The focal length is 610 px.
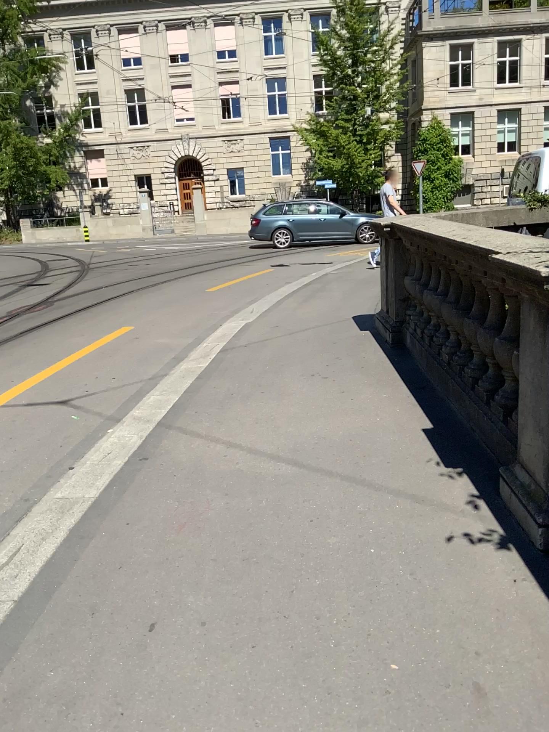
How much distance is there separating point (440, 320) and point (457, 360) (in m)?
0.45

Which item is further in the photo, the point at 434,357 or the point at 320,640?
the point at 434,357

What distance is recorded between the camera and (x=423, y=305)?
14.8 ft

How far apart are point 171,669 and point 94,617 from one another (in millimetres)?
418

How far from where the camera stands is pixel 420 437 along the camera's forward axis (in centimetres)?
341

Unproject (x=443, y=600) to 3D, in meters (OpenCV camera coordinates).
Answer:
(0.56, 0.80, 2.05)

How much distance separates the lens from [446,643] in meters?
1.86

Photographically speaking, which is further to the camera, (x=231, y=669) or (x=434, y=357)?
(x=434, y=357)

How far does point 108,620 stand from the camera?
2113 millimetres

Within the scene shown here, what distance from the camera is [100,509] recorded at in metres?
2.87

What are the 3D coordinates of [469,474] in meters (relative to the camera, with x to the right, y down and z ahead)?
(0.94, 0.54, 2.95)

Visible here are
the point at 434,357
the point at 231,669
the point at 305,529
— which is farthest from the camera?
the point at 434,357

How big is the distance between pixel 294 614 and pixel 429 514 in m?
0.81

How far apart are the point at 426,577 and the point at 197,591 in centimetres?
83

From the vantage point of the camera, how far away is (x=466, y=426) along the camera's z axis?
11.0 feet

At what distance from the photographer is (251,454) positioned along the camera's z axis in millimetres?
3367

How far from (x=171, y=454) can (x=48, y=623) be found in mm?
1391

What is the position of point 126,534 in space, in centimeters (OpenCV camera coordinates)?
(-65, 74, 264)

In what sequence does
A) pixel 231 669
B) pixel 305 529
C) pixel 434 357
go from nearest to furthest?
pixel 231 669
pixel 305 529
pixel 434 357

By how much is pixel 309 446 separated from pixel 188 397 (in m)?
1.25

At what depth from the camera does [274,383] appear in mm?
4523

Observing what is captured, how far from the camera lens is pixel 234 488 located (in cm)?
298
